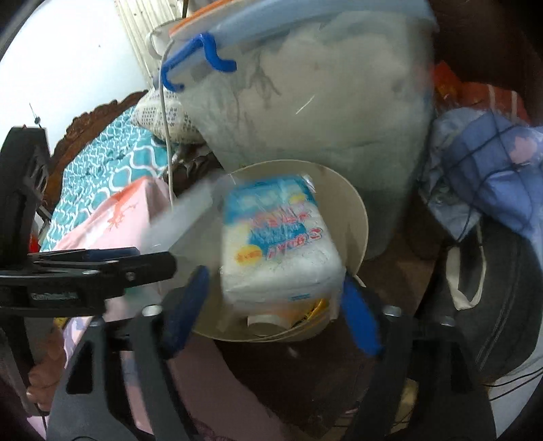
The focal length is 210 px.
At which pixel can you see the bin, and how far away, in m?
(360, 217), 0.165 m

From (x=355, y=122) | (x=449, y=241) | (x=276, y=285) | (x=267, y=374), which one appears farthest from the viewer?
(x=449, y=241)

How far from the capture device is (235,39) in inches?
5.28

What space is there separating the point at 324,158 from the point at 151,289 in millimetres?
224

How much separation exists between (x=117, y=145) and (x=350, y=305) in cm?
178.3

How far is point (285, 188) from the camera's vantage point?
0.148m

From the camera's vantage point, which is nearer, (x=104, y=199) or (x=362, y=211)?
(x=362, y=211)

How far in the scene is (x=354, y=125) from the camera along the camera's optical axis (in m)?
0.166

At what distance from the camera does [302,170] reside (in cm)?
23.6

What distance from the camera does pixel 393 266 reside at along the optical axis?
0.323 m

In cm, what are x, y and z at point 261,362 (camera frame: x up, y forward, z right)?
(-22.5, 27.0, -1.5)

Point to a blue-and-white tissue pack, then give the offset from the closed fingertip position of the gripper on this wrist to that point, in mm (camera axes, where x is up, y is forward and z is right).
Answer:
(278, 244), offset (23, -20, 3)

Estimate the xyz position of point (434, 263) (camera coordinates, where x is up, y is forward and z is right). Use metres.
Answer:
(-0.083, 0.290, 0.299)

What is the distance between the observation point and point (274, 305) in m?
0.102

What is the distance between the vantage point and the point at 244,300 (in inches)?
3.87

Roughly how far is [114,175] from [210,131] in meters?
0.439

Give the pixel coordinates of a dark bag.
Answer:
(492, 305)

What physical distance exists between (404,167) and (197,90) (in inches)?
11.88

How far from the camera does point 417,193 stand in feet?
1.250

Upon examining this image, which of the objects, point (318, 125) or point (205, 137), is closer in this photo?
point (318, 125)
